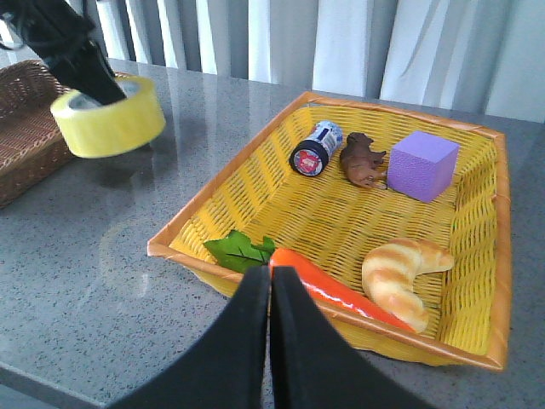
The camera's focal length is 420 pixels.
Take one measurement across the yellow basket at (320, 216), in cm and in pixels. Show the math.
True size ≈ 29.1 cm
Opposite edges: (197, 194), (510, 255)
Size in the image = √((510 − 197)² + (255 − 194)²) = 319 px
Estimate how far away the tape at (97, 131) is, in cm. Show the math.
True size ≈ 11.7 cm
Opposite edges: (62, 133), (158, 102)
Size in the image = √((158 − 62)² + (133 − 102)²) = 101 px
Depth = focal length × true size / size in the image = 420 × 11.7 / 101 = 48.7 cm
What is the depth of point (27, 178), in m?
0.530
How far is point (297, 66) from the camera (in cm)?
85.7
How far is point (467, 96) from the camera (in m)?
0.775
